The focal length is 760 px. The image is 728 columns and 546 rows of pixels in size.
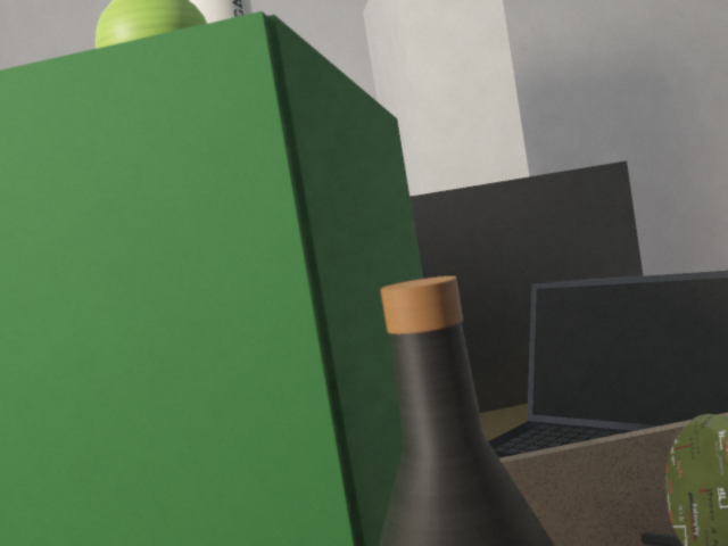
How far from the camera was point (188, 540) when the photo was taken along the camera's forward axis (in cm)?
34.7

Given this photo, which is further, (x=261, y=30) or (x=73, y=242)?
(x=73, y=242)

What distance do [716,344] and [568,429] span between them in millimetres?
221

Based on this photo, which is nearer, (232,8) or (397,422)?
(397,422)

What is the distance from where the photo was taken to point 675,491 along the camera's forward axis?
1.514ft

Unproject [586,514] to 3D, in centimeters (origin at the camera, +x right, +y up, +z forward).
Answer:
(18.2, -19.8, 62.1)

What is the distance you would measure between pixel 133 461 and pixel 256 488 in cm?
5.9

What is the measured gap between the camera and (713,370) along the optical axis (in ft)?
2.965

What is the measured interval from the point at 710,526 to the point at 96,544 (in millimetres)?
326

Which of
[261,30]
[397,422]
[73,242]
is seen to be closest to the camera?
[261,30]

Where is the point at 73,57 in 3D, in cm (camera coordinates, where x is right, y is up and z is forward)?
(-12.8, 9.5, 33.5)

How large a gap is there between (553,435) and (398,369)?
764mm

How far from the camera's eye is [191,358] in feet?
1.111

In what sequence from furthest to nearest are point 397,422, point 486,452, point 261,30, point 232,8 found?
point 232,8 > point 397,422 > point 261,30 > point 486,452

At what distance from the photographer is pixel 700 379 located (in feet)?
2.999

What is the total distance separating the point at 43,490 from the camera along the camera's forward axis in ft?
1.173

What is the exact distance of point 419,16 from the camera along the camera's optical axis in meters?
1.442

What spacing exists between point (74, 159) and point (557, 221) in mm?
979

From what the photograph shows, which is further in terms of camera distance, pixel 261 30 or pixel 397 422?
pixel 397 422

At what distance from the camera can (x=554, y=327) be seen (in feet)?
3.530

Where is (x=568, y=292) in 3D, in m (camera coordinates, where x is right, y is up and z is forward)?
(0.287, -0.028, 1.068)

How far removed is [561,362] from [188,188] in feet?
2.704

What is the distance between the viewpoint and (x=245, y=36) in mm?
321
